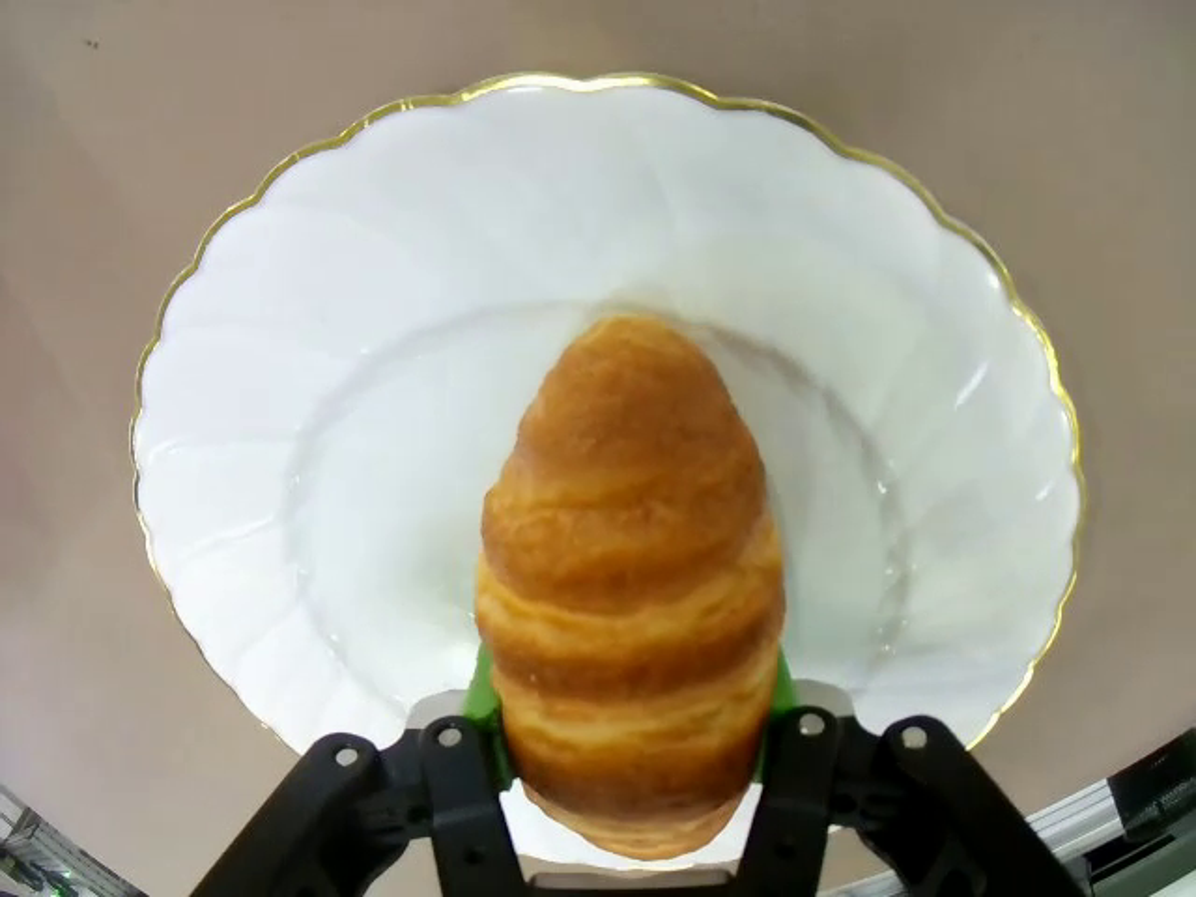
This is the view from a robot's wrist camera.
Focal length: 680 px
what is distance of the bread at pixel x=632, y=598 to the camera 95 millimetres
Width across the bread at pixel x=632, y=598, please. 50 millimetres
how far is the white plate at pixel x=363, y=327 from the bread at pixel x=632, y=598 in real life 66 millimetres
